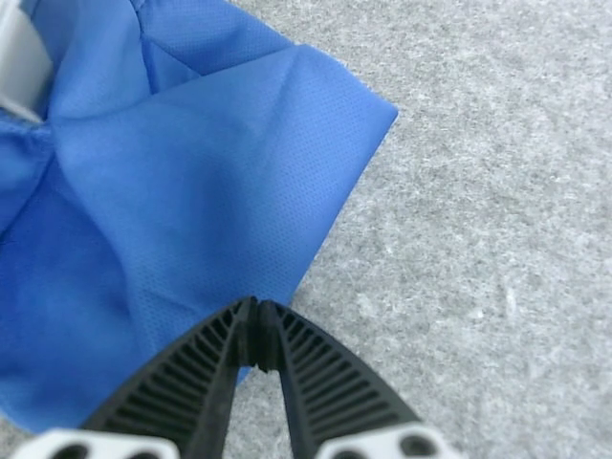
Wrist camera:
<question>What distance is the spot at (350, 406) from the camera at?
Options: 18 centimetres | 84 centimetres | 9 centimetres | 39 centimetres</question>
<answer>9 centimetres</answer>
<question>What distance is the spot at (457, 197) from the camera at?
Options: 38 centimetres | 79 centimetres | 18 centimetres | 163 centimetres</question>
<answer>18 centimetres</answer>
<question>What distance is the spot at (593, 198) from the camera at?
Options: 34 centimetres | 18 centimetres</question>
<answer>18 centimetres</answer>
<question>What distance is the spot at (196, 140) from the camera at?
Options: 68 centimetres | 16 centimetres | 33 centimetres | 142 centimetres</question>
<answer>16 centimetres</answer>
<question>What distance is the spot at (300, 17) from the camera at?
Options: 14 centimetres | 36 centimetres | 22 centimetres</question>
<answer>22 centimetres</answer>
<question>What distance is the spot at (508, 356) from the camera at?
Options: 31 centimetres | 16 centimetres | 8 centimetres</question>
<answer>16 centimetres</answer>
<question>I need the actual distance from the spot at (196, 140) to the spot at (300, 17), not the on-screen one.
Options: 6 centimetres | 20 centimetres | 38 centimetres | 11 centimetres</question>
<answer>11 centimetres</answer>
